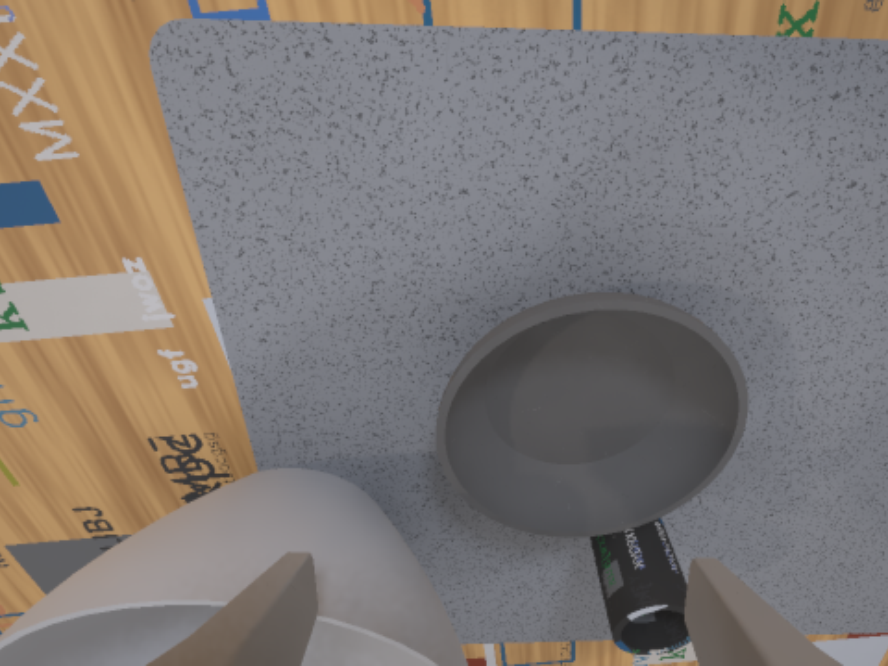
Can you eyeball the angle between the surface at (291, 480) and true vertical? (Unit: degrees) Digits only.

33

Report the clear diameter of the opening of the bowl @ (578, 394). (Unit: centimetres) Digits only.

10

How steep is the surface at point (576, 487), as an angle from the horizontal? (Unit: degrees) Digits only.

46

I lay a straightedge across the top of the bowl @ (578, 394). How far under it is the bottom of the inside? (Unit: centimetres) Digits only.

2

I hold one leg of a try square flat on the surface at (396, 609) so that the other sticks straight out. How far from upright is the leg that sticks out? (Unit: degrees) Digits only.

75

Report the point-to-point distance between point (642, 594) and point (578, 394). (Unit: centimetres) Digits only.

7

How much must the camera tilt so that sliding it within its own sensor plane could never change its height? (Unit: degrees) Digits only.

32

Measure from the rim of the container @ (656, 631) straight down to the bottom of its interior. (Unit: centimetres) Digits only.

5

